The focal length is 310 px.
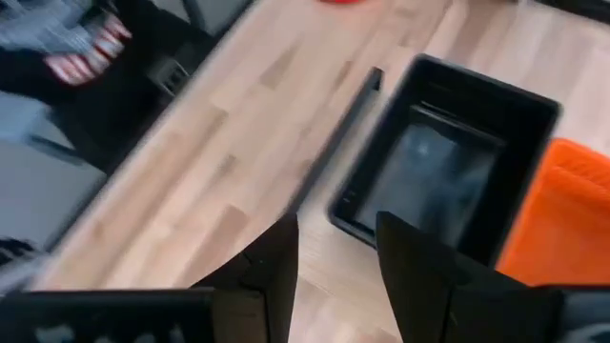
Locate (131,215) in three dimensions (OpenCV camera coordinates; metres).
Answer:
(-0.270, 0.063, 0.458)

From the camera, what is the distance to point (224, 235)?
1.436 feet

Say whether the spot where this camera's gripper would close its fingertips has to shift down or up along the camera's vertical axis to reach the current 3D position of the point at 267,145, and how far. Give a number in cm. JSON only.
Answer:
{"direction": "up", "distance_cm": 6.2}

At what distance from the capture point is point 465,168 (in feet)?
1.416

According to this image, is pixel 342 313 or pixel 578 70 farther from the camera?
pixel 578 70

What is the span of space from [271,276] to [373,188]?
1.254ft

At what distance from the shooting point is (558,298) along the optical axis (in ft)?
0.122

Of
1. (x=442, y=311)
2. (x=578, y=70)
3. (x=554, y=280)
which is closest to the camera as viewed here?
(x=442, y=311)

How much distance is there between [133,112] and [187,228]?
265mm

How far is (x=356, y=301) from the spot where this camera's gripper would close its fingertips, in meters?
0.327

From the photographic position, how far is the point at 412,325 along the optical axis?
77mm

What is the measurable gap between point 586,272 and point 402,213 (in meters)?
0.232

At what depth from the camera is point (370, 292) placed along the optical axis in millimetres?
400

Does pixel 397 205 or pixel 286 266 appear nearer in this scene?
pixel 286 266

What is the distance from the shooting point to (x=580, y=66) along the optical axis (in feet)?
1.563

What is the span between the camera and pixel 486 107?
394mm

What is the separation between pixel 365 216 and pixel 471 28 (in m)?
0.372

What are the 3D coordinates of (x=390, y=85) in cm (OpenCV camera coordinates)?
(12.4, -14.1, 49.5)

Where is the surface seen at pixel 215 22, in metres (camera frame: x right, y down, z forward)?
(-0.178, -0.277, 0.565)

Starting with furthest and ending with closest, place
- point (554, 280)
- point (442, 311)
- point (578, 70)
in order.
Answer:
1. point (578, 70)
2. point (554, 280)
3. point (442, 311)

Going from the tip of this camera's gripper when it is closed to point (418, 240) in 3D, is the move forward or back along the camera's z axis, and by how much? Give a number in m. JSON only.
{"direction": "back", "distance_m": 0.028}

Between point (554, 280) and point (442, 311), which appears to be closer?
point (442, 311)

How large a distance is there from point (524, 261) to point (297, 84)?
0.409 meters

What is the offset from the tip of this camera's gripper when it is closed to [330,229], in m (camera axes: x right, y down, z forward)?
(0.014, 0.059, 0.320)

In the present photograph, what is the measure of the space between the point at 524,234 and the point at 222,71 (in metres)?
0.517

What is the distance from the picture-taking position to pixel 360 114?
478 millimetres

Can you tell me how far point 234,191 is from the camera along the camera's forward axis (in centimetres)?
45.7
